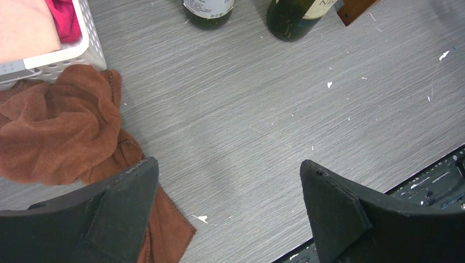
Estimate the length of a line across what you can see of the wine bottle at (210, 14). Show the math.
Physical size ≈ 6.1 cm
Opposite edges: (186, 14), (230, 14)
Size in the image = 230 - 186 = 44 px
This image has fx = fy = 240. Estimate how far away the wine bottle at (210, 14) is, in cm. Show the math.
Depth = focal length · physical size / size in the image = 240 · 6.1 / 44 = 33.3 cm
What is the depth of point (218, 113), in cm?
34.3
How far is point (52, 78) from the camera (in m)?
0.287
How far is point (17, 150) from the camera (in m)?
0.249
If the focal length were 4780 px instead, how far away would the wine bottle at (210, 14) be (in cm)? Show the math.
Depth = focal length · physical size / size in the image = 4780 · 6.1 / 44 = 662.7 cm
